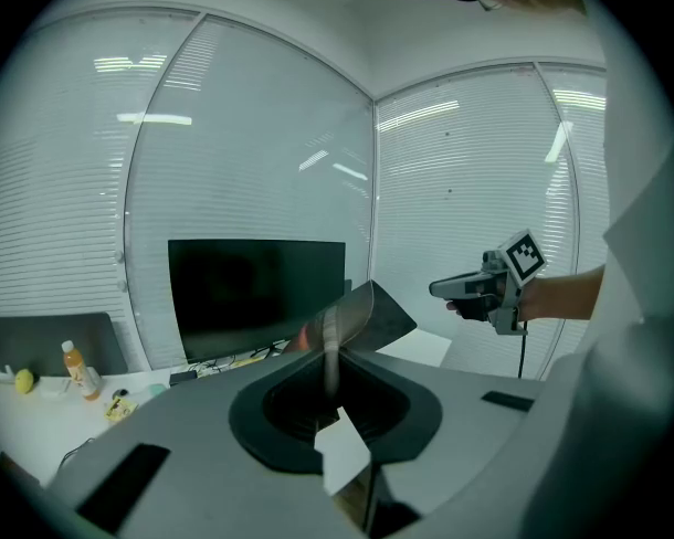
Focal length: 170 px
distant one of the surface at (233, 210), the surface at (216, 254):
the surface at (233, 210)
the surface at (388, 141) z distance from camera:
95.2 centimetres
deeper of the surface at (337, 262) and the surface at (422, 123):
the surface at (422, 123)
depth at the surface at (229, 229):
51.5 centimetres
